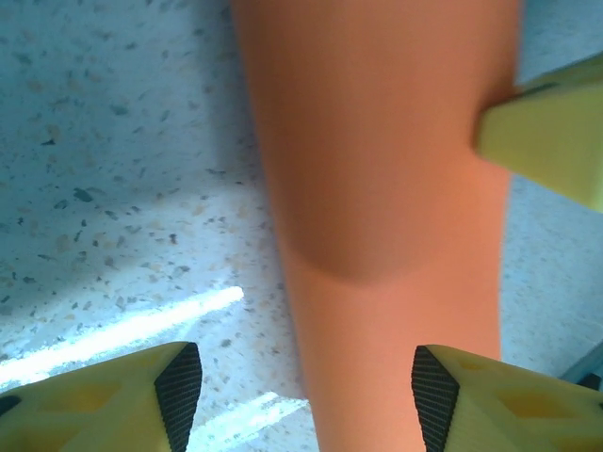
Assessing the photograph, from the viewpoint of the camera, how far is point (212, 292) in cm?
13.4

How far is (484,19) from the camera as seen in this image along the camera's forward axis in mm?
105

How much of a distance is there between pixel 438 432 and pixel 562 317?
329 millimetres

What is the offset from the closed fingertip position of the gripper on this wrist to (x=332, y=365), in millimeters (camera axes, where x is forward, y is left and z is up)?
(51, -11, -21)

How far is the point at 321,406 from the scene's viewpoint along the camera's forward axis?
158 millimetres

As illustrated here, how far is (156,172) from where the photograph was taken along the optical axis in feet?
0.373

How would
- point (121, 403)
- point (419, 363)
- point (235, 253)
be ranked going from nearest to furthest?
point (121, 403)
point (419, 363)
point (235, 253)

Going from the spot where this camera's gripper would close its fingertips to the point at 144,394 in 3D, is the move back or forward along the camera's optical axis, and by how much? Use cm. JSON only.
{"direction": "back", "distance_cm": 2.9}

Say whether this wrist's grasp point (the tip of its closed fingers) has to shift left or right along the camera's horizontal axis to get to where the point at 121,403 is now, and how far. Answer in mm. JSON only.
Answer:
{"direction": "left", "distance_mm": 32}

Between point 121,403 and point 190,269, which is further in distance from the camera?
point 190,269

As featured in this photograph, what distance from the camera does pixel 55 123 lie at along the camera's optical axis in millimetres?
97

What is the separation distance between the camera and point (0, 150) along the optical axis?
9.2cm

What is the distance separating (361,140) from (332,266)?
4.4cm

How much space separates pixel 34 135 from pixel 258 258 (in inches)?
3.13

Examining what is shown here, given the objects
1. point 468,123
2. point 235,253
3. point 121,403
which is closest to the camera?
point 121,403

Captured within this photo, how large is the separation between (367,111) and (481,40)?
0.040 meters

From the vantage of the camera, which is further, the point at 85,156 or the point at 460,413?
the point at 85,156

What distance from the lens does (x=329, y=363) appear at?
5.67 inches

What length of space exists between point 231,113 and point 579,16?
236 millimetres

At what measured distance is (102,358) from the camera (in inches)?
4.66

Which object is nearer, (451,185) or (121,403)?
(121,403)

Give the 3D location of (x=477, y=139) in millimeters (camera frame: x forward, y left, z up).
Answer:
(117, -57, 28)

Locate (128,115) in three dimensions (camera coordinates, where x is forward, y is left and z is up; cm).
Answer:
(10.6, 5.0, 3.2)

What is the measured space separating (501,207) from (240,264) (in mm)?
101

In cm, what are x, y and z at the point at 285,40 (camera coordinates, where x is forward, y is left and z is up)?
(10.0, 0.5, 5.1)

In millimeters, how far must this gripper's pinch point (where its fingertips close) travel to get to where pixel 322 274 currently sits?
39

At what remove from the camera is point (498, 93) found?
115mm
